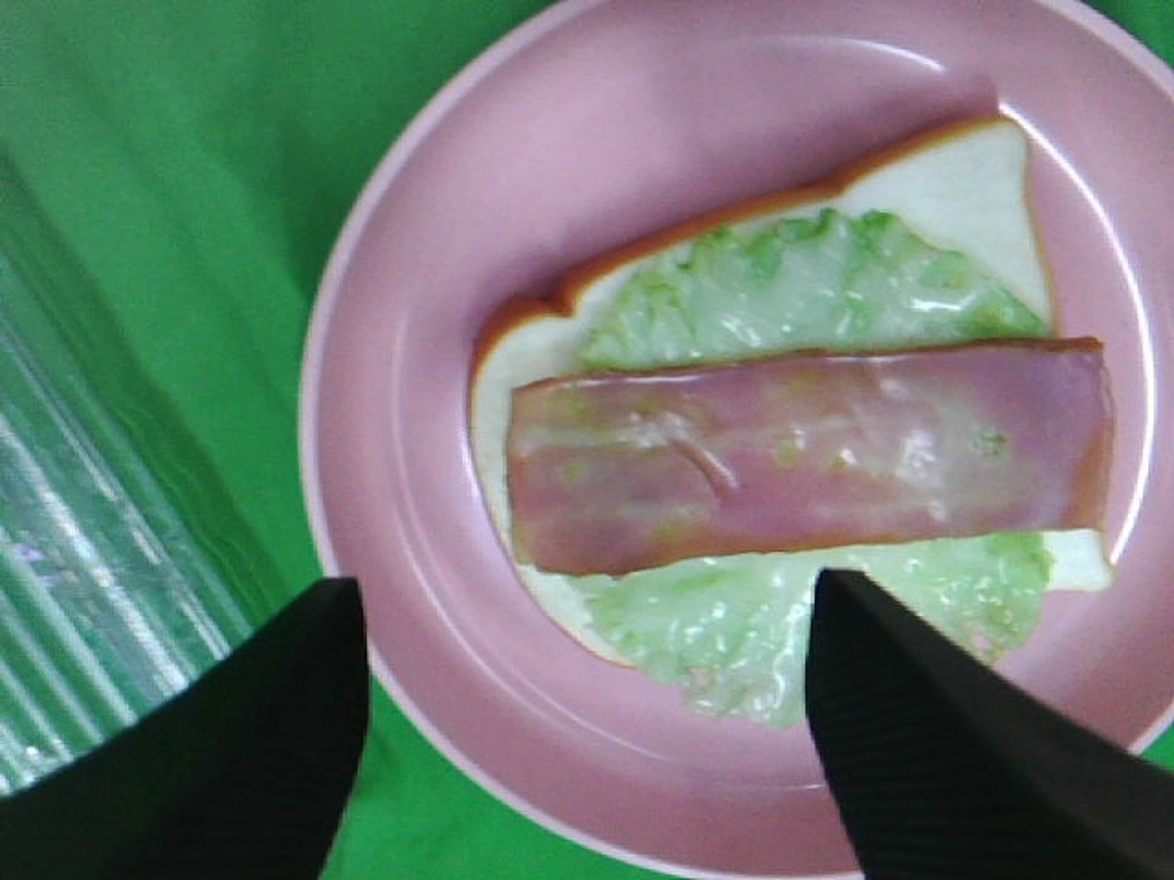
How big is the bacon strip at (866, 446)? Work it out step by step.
True span ≈ 12.8 cm
Edge pixels: (508, 483), (1110, 422)
Span in the image = √((1110 - 508)² + (483 - 422)²) = 605 px
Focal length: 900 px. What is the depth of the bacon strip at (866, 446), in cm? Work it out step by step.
Distance = focal length · true span / span in the image = 900 · 12.8 / 605 = 19.0 cm
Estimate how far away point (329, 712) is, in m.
0.103
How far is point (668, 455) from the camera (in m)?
0.193
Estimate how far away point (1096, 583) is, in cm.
21.1
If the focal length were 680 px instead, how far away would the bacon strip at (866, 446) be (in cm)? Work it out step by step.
Distance = focal length · true span / span in the image = 680 · 12.8 / 605 = 14.4 cm
